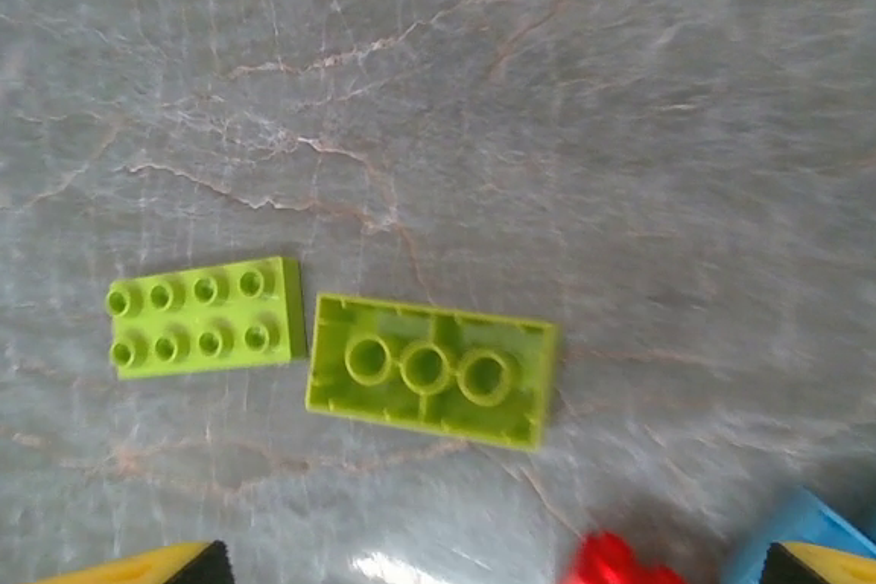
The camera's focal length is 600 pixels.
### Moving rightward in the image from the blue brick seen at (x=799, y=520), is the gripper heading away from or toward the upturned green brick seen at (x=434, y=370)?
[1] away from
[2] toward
[1]

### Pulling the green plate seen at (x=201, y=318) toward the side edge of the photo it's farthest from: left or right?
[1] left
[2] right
[2]

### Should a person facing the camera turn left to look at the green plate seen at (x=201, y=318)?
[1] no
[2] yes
[1]

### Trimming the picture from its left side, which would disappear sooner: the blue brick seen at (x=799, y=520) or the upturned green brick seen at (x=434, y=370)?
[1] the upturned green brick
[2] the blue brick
[1]

